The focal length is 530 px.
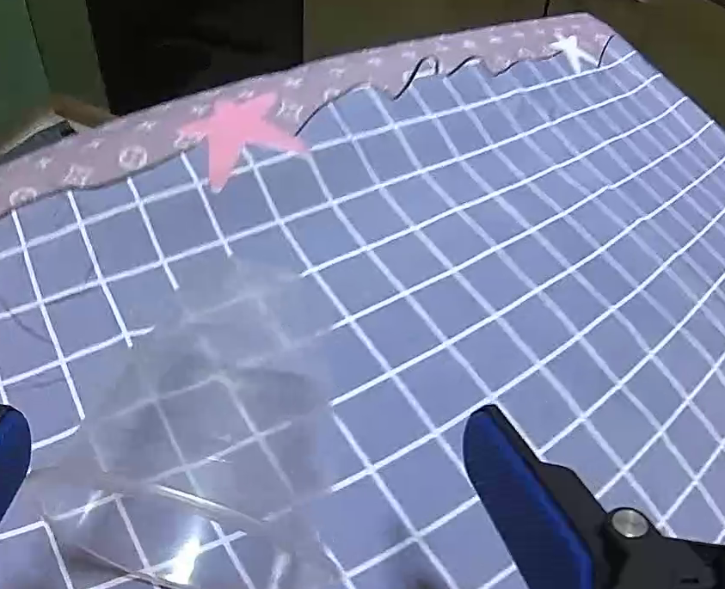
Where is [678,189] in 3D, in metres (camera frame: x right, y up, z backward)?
(0.204, 0.060, -0.286)

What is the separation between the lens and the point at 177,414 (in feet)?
0.55

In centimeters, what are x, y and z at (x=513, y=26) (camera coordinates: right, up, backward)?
(11.8, 18.9, -33.9)

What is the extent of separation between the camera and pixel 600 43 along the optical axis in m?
0.36

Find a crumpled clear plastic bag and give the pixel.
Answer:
[203, 446]

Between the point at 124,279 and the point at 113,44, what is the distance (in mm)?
1174

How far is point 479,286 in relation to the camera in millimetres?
219

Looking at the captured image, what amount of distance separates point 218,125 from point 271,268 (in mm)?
77

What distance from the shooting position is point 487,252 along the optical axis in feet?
0.76

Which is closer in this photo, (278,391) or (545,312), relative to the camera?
(278,391)

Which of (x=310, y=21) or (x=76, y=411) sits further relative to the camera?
(x=310, y=21)

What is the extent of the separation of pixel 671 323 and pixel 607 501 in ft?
0.32

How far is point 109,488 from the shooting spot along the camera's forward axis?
14.7 centimetres

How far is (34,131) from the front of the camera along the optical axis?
131.4 centimetres

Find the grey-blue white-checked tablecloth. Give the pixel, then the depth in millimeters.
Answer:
(508, 253), 232 millimeters

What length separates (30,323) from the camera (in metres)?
0.17

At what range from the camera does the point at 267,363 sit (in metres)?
0.18

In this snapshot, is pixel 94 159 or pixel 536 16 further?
pixel 536 16

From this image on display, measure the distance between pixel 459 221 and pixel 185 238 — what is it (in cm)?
12.2
